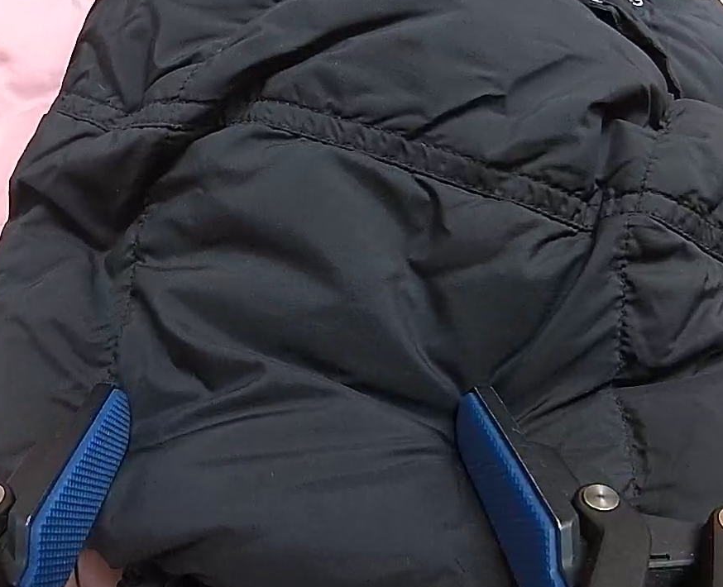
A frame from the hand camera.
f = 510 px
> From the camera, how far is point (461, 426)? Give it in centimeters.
about 11.1 cm
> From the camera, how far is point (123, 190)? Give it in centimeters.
about 12.6 cm
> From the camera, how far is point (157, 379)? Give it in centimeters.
about 11.4 cm
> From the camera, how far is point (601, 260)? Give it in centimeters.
about 12.1 cm
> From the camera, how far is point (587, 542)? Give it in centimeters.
about 6.9 cm
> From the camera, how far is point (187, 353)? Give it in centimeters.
about 11.4 cm
